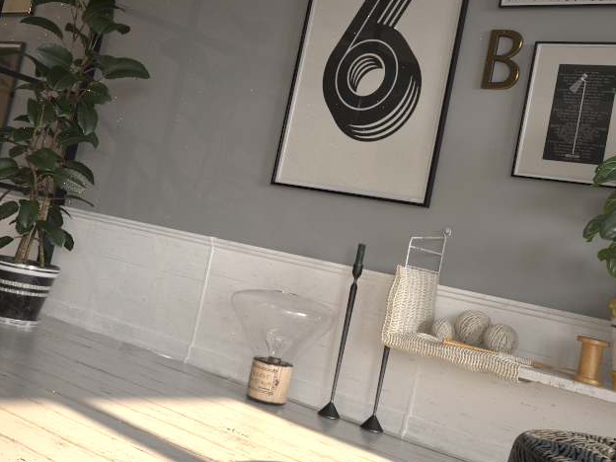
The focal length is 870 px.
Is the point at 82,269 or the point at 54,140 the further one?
the point at 82,269

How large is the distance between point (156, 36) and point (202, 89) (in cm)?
51

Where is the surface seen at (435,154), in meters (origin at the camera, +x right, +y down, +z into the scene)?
(0.51, -0.31, 3.49)

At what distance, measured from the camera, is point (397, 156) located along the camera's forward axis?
3607 millimetres

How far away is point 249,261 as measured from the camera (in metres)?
4.02

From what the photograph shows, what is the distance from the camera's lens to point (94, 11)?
164 inches

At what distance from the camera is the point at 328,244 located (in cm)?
378

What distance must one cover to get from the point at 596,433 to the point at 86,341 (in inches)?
90.6

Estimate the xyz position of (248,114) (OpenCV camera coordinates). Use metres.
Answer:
(-0.29, -0.56, 4.15)

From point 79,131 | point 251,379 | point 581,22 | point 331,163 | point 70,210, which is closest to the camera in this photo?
point 581,22

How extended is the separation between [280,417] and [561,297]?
111cm

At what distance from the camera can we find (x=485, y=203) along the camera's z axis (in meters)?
3.38

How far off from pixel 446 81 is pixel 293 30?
2.95 ft

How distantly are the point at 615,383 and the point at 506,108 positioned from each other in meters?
1.14

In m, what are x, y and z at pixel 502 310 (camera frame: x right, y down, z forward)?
(0.72, 0.29, 3.28)

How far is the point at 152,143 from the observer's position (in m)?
4.51

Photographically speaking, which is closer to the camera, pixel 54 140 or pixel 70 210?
pixel 54 140

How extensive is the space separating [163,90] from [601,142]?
2.32 metres

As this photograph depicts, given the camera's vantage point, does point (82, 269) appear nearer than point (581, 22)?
No

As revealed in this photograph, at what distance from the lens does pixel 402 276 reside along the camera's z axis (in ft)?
10.5

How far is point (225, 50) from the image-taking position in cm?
430

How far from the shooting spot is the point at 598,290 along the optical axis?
10.1ft

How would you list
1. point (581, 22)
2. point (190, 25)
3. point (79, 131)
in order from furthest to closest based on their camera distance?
point (190, 25) > point (79, 131) > point (581, 22)
